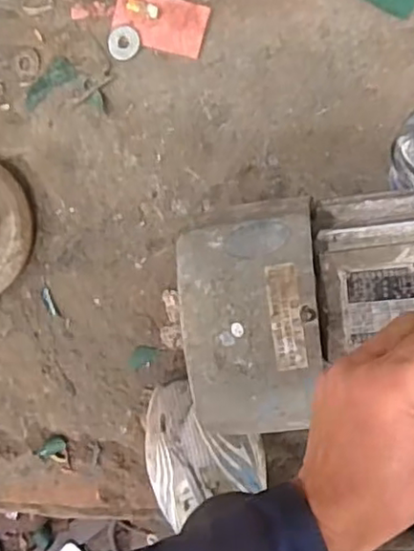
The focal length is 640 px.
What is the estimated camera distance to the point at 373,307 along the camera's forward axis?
402 mm

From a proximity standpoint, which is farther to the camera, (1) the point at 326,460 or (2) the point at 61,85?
(2) the point at 61,85

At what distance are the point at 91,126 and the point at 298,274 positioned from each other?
0.321 m

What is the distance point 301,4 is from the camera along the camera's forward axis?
606 millimetres

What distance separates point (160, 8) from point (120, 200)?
0.595 ft

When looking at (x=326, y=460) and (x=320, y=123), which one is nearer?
(x=326, y=460)

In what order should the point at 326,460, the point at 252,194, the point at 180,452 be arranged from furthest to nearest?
the point at 252,194 → the point at 180,452 → the point at 326,460

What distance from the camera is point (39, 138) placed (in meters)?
0.651

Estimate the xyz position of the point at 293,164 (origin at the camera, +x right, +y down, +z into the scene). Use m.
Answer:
(0.080, -0.099, 0.594)

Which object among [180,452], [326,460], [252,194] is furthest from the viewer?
[252,194]

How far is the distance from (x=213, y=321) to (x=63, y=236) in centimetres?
27.5

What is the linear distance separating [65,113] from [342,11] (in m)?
0.276

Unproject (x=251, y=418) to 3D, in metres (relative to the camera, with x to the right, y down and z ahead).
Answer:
(0.031, 0.099, 0.429)

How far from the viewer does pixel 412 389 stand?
30.1cm

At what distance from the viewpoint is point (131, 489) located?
0.637 m

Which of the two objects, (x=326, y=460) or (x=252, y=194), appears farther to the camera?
(x=252, y=194)

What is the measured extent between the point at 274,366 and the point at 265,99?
29.4cm

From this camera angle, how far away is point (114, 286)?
62.9cm

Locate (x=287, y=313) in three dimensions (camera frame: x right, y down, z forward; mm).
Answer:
(52, 26, 404)

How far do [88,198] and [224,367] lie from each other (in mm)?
286

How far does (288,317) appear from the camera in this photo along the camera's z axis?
0.404 m

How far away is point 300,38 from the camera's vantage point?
0.603 metres

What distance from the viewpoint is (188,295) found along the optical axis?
425mm
